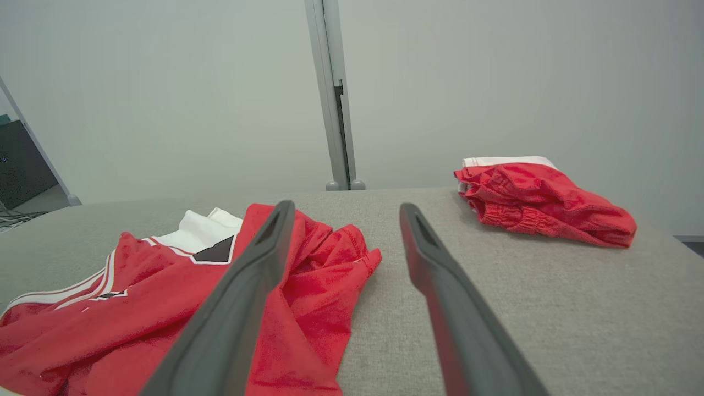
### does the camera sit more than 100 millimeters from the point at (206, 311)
No.

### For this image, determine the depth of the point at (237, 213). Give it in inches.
Approximately 15.4 inches.

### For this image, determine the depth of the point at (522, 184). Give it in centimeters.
Approximately 26.2 centimeters.

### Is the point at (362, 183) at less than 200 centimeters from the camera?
Yes.

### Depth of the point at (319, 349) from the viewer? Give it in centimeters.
Approximately 18.9 centimeters.

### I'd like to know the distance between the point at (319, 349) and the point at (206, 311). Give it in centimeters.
Approximately 15.2 centimeters.

